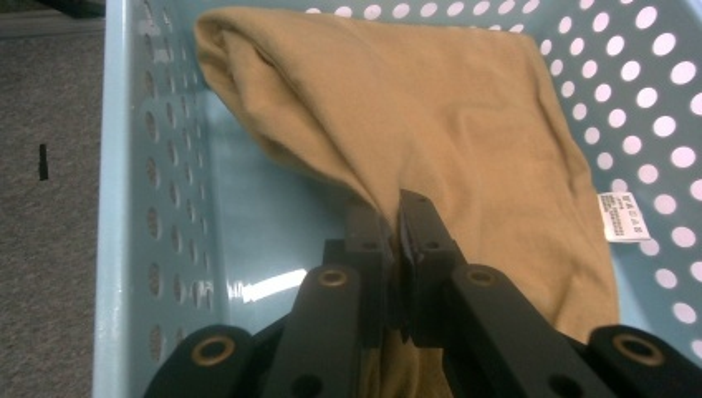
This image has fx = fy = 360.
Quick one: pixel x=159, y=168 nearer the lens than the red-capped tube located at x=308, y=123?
no red-capped tube in this image
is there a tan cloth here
yes
